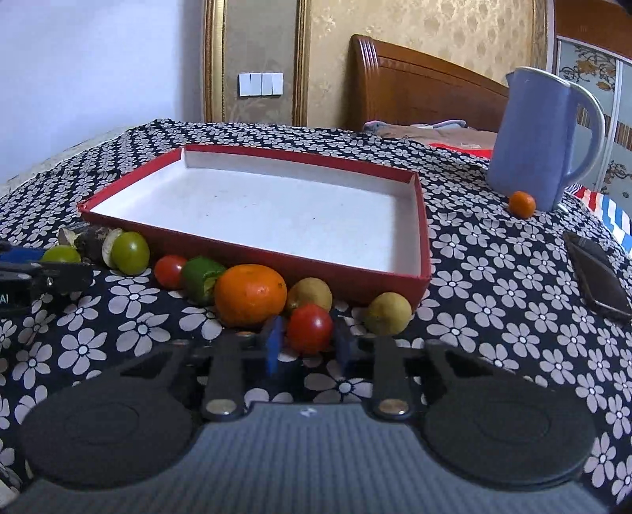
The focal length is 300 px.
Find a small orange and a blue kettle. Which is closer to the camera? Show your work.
Small orange: pixel (251, 293), depth ≈ 16.5 cm
Blue kettle: pixel (534, 141), depth ≈ 34.5 cm
Compare the depths: 16.5 < 34.5
Closer: small orange
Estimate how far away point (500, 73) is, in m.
1.567
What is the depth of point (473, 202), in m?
0.364
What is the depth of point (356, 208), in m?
0.307
